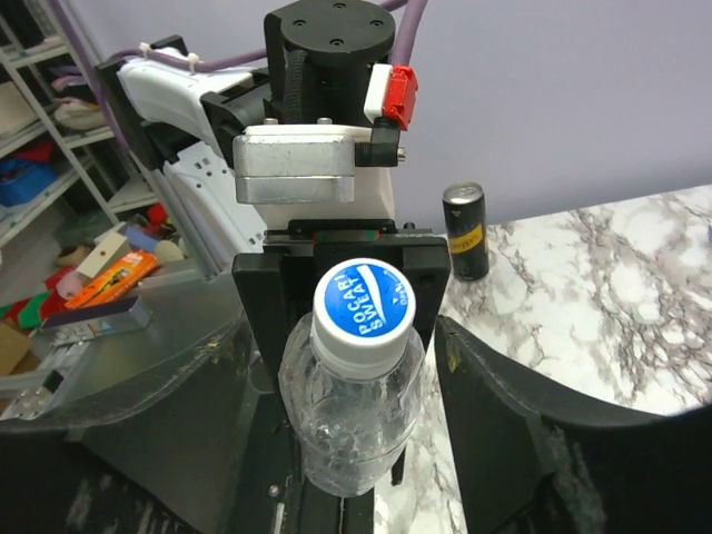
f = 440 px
Question: how far away is the can located at (x=465, y=228) from the camera in this shot
[A] 59.4 cm
[B] 35.7 cm
Answer: A

Question: delta depth the spot at (x=61, y=89) vs the spot at (x=223, y=49)?
[A] 290.2 cm
[B] 133.4 cm
Answer: B

Question: Compute the depth of the spot at (x=95, y=243) in camera coordinates.
[A] 243.8 cm
[B] 127.0 cm
Answer: A

Question: Of the spot at (x=546, y=421) and the spot at (x=135, y=355), which one is farther from the camera?
[A] the spot at (x=546, y=421)
[B] the spot at (x=135, y=355)
Answer: B

Question: Relative to the camera, is the spot at (x=497, y=225) nearer than the spot at (x=197, y=191)?
[A] Yes
[B] No
Answer: B

